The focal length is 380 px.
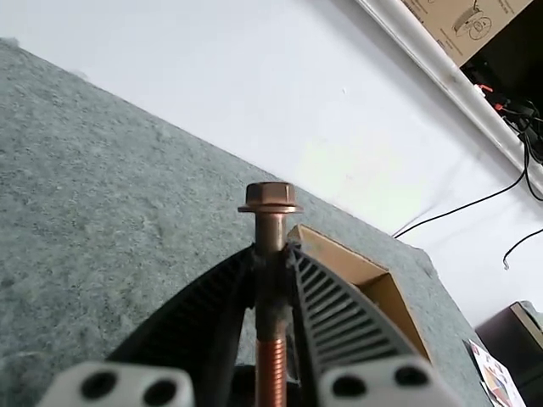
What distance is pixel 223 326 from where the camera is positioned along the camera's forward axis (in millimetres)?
93

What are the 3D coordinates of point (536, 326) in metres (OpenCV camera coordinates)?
(0.699, 0.323, 1.007)

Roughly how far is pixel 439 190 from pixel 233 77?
0.437 meters

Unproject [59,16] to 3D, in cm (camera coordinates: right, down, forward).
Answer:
(-20.1, -17.8, 36.3)

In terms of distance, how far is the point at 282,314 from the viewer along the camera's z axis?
0.377 ft

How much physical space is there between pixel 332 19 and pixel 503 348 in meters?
1.043

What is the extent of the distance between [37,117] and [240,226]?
205mm

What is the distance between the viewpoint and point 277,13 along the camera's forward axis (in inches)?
16.25

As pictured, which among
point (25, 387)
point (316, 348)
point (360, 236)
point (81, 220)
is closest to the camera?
point (316, 348)

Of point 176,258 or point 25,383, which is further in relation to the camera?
point 176,258

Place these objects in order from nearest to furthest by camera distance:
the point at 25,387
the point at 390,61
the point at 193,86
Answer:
the point at 25,387 → the point at 193,86 → the point at 390,61

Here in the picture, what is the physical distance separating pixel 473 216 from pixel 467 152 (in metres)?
0.180

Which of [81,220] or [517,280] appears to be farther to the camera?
[517,280]

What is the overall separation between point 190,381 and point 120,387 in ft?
0.042

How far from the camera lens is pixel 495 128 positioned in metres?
0.569

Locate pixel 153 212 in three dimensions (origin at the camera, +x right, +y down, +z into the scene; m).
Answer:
(-0.101, 0.007, 0.329)

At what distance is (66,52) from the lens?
386 millimetres

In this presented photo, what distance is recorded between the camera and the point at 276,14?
0.413 meters

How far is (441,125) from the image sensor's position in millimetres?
581

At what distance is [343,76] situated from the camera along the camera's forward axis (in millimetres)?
484

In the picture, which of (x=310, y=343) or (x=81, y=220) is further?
(x=81, y=220)

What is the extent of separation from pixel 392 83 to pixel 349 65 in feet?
0.236

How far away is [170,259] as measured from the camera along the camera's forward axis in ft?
0.986
